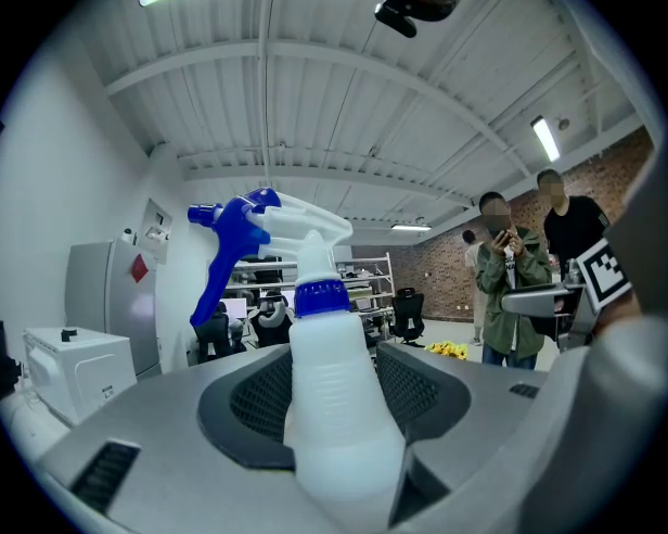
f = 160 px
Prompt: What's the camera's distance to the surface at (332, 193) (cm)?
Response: 275

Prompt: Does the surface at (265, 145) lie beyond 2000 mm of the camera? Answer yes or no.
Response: no

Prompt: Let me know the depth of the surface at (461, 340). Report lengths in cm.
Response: 238

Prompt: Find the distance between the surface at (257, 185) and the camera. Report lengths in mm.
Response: 2229

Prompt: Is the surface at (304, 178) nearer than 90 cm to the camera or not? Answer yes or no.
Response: no

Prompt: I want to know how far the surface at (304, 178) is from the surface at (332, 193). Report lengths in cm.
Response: 83

